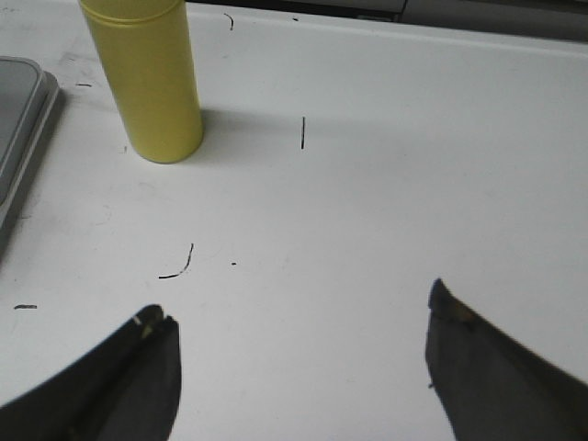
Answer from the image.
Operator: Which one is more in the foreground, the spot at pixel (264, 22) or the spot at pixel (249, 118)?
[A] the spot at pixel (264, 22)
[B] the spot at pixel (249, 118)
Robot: B
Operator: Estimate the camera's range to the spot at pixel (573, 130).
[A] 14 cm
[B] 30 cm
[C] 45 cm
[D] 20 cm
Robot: C
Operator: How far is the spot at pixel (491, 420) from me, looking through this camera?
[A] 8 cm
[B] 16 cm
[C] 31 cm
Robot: A
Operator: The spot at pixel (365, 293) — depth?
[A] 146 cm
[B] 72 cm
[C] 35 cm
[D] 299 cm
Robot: C
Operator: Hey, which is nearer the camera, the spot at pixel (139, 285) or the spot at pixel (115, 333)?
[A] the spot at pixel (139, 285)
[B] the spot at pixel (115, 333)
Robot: B
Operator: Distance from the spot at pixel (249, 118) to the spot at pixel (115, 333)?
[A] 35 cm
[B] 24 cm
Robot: A
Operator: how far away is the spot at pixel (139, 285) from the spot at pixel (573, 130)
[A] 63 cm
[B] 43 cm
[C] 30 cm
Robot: B
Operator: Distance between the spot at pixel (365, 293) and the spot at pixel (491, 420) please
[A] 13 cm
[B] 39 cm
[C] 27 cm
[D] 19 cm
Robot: C
